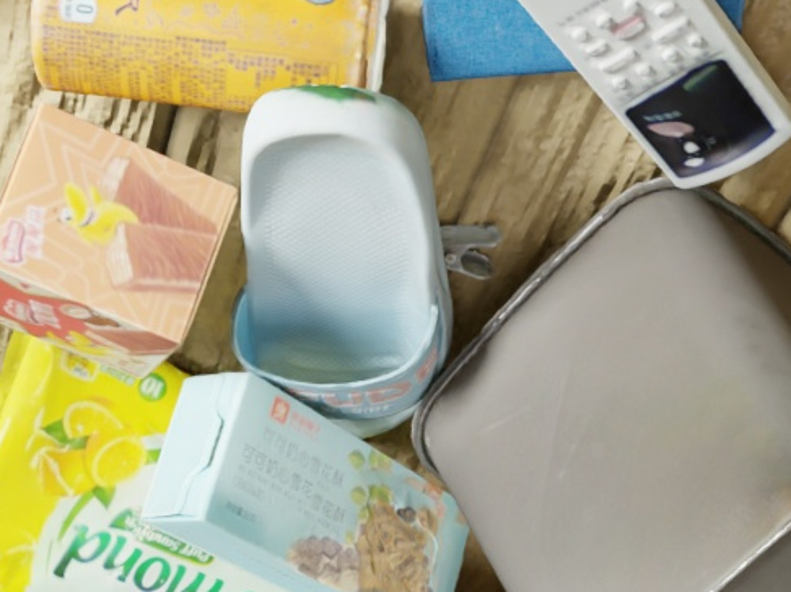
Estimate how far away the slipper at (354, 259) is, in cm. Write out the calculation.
Opposite edges: (361, 89), (361, 434)
Real size across the line of sight ~ 15.8 cm
Apparent size = 434 - 89 = 345 px
Focal length ~ 1490 px
Depth = focal length * real size / apparent size = 1490 * 15.8 / 345 = 68.2 cm
